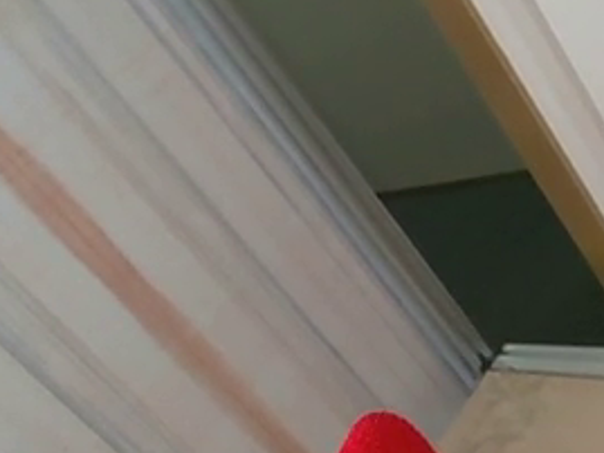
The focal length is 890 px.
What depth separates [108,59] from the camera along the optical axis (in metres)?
0.887

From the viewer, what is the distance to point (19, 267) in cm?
83.1

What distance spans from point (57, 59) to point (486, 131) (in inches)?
98.69

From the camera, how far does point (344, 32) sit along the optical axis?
3299mm

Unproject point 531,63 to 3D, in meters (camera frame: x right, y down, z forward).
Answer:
(0.210, -0.149, 0.800)

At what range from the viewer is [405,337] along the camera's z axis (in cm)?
104.6

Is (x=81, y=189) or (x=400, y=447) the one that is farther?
(x=81, y=189)

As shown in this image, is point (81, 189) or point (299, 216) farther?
point (299, 216)

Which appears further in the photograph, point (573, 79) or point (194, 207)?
point (194, 207)

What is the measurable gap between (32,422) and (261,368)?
23.5cm

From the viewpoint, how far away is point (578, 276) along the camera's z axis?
250.7 cm

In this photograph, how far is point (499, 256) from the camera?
290.2 cm

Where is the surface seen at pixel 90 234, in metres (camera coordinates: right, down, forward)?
(-0.195, 0.009, 0.867)

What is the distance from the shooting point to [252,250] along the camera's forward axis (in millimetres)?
952

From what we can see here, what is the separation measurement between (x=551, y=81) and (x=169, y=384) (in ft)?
1.545

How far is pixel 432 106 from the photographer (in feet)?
10.799

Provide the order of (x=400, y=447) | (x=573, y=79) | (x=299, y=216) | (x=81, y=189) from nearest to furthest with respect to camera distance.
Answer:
(x=400, y=447)
(x=573, y=79)
(x=81, y=189)
(x=299, y=216)

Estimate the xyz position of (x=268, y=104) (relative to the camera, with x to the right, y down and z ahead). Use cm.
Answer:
(-3.2, -12.7, 95.2)

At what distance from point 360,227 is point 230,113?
19.0 cm

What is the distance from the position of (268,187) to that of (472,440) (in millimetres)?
354

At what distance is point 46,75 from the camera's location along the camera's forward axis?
0.856 m

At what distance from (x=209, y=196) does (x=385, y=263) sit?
0.220 meters

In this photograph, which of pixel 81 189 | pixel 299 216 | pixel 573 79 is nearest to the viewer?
pixel 573 79
